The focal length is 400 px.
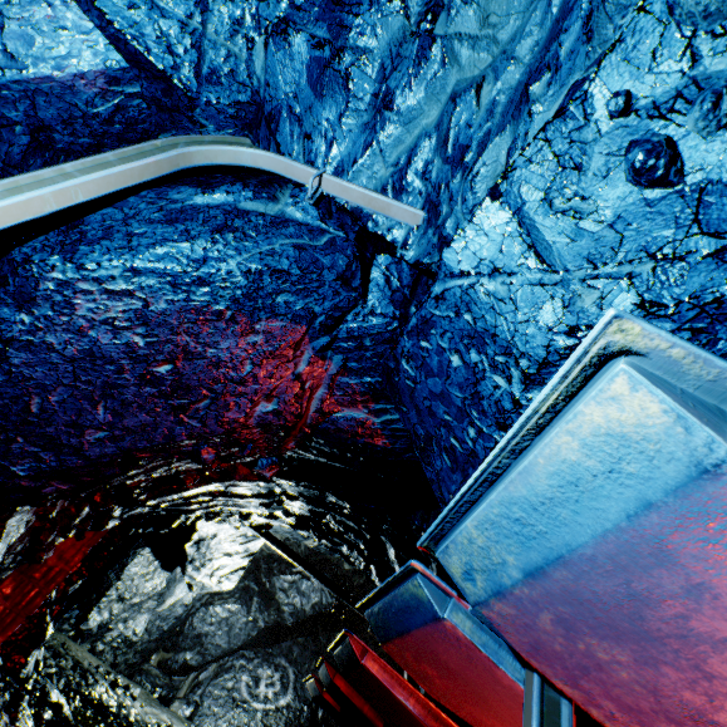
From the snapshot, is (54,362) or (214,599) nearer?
(54,362)

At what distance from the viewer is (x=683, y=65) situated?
42.3 inches

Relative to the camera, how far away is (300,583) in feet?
52.1

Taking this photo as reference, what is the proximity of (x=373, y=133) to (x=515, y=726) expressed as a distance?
433 cm

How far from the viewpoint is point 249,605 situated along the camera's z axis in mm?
14771

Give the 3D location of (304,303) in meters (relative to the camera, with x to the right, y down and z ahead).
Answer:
(-0.41, -0.41, 2.74)

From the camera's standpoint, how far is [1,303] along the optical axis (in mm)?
2270

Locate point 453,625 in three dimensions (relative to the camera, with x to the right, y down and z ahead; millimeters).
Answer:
(623, 1822, 2754)

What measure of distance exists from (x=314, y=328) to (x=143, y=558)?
12.8 m

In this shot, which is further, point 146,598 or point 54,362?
point 146,598

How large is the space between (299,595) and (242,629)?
7.56ft

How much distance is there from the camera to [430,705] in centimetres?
465

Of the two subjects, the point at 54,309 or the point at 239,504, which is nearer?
the point at 54,309

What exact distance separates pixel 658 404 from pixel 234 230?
237 centimetres

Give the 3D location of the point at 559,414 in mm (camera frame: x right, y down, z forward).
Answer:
(629, 167, 1297)

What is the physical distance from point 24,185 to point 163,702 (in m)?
15.6

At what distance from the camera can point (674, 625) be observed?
128cm

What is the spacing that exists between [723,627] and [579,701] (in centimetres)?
108

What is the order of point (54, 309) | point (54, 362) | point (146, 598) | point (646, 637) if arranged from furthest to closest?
point (146, 598) → point (54, 362) → point (54, 309) → point (646, 637)

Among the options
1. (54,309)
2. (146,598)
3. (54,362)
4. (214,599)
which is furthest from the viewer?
(214,599)

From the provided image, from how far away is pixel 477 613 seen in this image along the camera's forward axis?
2027mm

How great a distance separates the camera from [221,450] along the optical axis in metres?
3.18

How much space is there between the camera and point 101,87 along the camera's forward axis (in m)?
2.43
